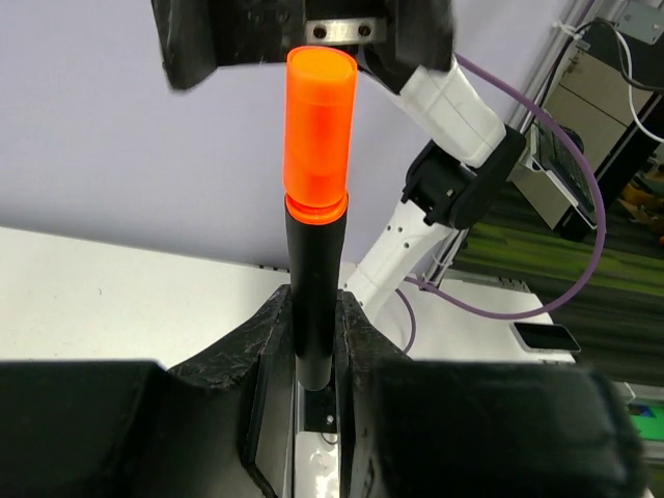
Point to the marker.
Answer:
[319,134]

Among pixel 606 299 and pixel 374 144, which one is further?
pixel 606 299

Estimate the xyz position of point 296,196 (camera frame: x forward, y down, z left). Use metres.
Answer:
(0.102, -0.014, 0.009)

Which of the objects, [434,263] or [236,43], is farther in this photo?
[434,263]

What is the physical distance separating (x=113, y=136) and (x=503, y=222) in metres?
2.993

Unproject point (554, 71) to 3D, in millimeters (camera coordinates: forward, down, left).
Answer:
(633, -285, -349)

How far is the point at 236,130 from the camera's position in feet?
2.285

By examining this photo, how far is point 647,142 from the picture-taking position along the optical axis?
9.283 feet

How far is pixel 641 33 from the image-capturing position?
57.8cm

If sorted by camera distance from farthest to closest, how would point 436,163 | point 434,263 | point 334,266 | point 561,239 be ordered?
point 561,239, point 434,263, point 436,163, point 334,266

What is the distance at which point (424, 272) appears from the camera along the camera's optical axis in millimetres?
888

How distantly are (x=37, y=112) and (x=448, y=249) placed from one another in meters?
0.774

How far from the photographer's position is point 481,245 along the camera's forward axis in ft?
9.175

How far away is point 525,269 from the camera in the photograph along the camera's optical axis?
106.55 inches

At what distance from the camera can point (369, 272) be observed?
538mm

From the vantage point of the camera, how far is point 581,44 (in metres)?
0.644

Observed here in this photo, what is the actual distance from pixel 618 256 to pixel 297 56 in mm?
3901

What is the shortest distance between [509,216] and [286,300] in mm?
3470
